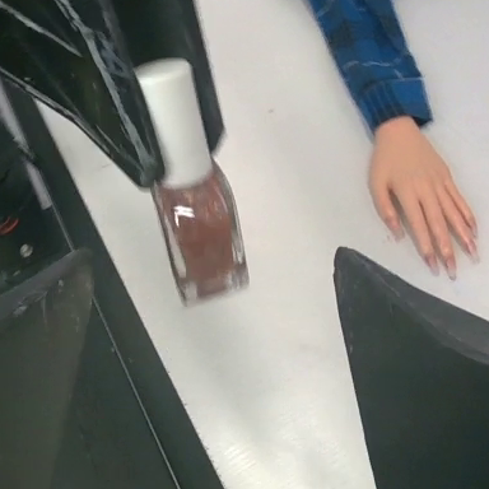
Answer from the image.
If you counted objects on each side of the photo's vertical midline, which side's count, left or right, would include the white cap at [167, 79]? Left
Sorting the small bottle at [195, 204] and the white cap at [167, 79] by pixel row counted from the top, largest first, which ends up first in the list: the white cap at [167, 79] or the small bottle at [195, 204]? The small bottle
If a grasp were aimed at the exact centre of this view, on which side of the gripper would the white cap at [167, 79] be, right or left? Left
